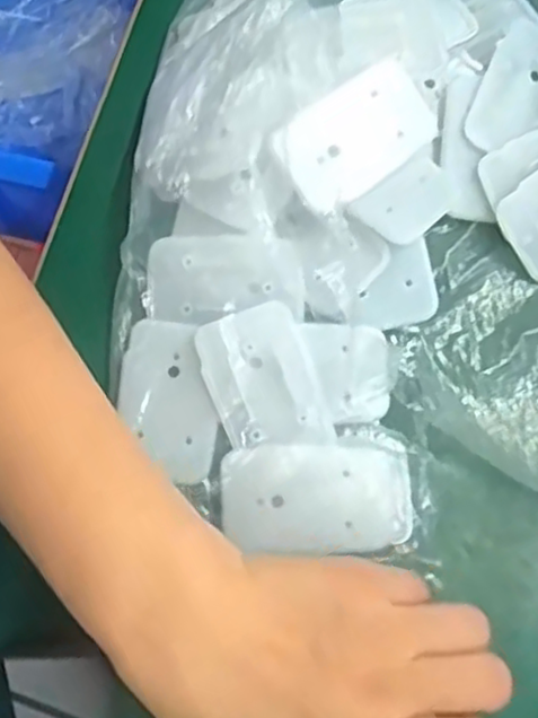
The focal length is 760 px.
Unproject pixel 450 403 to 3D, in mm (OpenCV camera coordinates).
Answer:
(78, 19, 336)

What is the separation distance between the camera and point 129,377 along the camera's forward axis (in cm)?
32.5

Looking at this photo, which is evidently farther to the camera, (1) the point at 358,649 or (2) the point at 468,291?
(2) the point at 468,291

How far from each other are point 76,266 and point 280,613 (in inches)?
7.08

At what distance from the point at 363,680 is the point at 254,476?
0.091 meters

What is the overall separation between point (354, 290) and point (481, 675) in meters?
0.160

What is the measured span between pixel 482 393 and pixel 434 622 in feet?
0.354

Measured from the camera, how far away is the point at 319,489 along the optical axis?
31.6 centimetres

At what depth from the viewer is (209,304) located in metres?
0.335

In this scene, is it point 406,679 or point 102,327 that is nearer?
point 406,679

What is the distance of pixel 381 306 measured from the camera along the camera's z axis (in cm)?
34.1

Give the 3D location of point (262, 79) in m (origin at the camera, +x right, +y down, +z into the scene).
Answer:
(-0.003, -0.124, 0.335)

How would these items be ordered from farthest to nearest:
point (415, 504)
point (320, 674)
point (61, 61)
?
point (61, 61)
point (415, 504)
point (320, 674)

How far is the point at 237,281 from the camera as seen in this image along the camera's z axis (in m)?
0.335

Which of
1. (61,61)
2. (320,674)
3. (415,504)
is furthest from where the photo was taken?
(61,61)

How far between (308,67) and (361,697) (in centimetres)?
25.5

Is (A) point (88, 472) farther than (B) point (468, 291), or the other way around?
(B) point (468, 291)

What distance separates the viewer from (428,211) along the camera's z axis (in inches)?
13.19

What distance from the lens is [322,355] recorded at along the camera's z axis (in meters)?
0.331

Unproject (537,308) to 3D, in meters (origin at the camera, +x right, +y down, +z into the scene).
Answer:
(0.120, -0.023, 0.349)

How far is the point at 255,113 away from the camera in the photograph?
330 mm

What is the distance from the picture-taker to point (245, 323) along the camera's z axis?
1.067 ft

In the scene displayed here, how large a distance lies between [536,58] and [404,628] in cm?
26.5
